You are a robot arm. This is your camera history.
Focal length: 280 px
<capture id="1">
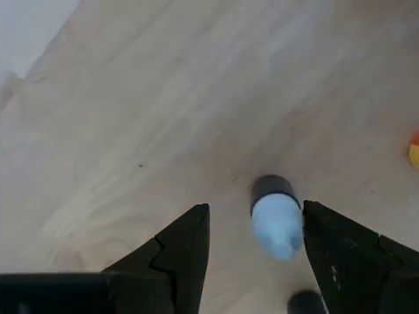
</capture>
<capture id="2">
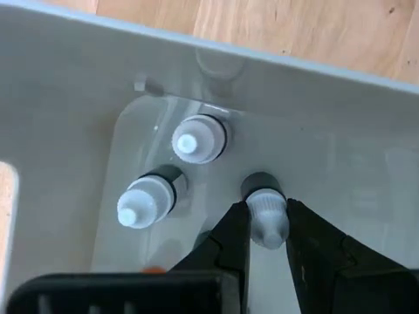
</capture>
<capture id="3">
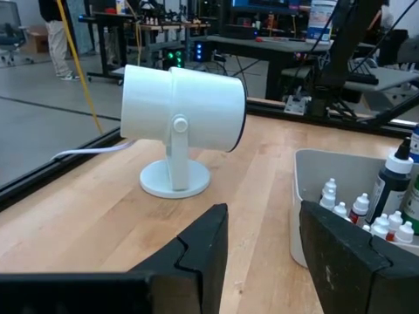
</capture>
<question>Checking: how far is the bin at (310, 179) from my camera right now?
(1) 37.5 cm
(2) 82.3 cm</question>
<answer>1</answer>
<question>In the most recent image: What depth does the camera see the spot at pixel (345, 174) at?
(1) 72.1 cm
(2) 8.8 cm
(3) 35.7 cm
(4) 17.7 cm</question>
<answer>3</answer>
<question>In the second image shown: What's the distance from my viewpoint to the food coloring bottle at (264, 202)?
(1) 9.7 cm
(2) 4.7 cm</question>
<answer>1</answer>
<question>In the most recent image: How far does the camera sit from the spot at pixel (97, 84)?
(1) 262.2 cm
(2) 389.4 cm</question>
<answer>2</answer>
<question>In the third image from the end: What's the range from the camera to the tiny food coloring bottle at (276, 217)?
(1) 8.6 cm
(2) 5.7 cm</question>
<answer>1</answer>
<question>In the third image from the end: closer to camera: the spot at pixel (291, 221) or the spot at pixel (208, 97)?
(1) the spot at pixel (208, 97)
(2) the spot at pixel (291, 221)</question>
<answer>2</answer>
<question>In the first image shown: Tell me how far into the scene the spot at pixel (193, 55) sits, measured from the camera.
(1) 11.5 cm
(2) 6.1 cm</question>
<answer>1</answer>
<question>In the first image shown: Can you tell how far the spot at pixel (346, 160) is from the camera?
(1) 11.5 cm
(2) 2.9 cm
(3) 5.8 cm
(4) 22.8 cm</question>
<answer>1</answer>
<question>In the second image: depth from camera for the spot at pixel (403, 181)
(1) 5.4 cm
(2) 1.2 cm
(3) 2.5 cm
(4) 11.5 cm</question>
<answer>4</answer>
